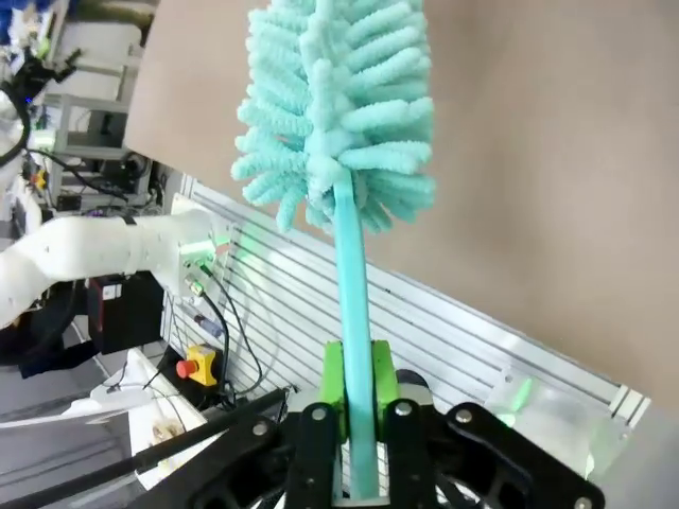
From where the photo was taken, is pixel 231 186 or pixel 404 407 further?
pixel 231 186

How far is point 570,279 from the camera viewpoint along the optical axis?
0.330 m

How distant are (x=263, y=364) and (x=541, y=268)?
604 mm

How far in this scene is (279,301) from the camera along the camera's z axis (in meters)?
0.735

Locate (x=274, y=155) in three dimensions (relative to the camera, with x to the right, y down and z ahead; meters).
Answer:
(-0.026, -0.043, 0.145)

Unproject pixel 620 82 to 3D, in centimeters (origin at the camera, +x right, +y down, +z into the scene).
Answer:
(27.6, -17.9, 27.1)

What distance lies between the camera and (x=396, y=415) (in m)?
0.108

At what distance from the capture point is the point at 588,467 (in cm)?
39.4

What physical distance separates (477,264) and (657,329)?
20.8cm

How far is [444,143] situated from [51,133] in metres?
2.088

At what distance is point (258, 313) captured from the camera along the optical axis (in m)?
0.772

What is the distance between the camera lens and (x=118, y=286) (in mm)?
1891

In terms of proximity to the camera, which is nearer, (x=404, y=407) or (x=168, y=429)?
(x=404, y=407)

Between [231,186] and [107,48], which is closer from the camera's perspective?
[231,186]

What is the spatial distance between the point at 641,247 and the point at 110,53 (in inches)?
145.43

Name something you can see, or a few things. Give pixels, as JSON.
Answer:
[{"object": "duster", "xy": [334, 107]}]

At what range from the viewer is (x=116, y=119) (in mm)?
2098

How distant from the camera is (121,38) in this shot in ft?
8.233
